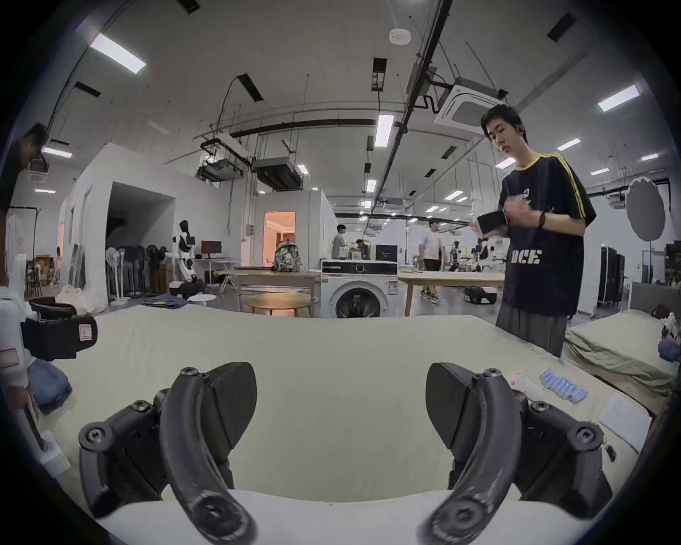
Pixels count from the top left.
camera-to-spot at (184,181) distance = 12.9 feet.
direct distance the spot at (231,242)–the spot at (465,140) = 28.3 feet.
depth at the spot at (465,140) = 16.8 feet.
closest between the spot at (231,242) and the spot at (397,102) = The spot at (397,102).
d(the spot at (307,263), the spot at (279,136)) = 15.0 feet.
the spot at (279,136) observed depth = 18.7 feet.
